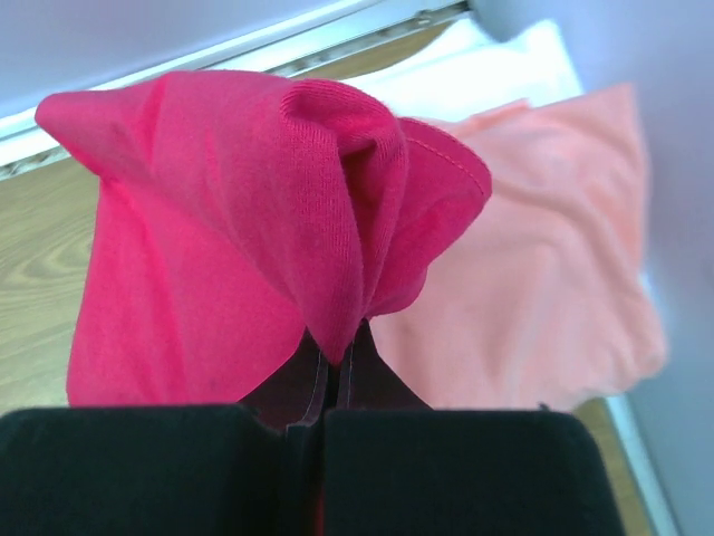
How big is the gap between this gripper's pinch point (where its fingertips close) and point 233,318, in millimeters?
47

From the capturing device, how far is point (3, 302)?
0.274 metres

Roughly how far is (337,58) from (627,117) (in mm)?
189

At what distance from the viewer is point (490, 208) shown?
0.764 ft

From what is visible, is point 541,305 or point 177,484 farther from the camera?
point 541,305

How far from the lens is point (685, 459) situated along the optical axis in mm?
304

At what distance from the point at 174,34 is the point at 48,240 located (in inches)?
6.05

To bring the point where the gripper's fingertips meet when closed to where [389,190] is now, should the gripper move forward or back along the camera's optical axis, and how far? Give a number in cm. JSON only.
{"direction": "back", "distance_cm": 4.8}

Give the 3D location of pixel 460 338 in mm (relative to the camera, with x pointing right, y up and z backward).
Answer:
(53, -36, -232)

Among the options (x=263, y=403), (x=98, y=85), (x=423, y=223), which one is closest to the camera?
(x=263, y=403)

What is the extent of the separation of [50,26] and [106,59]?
4.0cm

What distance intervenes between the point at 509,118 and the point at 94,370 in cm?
24.8

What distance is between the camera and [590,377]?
24.7 cm

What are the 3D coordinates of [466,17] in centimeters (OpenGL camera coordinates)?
(7.7, 18.2, -31.3)

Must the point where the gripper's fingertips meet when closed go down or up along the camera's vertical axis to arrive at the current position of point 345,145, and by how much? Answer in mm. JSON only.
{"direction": "up", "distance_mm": 47}

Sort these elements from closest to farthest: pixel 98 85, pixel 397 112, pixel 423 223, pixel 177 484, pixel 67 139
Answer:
pixel 177 484
pixel 423 223
pixel 67 139
pixel 397 112
pixel 98 85

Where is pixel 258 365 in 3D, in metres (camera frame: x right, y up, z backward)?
(-0.038, -0.036, -0.164)

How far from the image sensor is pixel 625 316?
0.243 m

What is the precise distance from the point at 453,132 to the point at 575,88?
0.091 metres

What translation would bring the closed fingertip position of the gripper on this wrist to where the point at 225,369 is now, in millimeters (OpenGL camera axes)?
(-46, -19, -22)

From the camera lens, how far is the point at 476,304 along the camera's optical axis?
9.22 inches

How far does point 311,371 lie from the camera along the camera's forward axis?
0.098 metres

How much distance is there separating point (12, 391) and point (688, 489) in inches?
18.32

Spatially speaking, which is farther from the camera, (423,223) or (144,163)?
(144,163)

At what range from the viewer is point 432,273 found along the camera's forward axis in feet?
0.766

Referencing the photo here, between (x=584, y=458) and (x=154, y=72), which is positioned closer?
(x=584, y=458)

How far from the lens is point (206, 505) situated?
1.26 inches
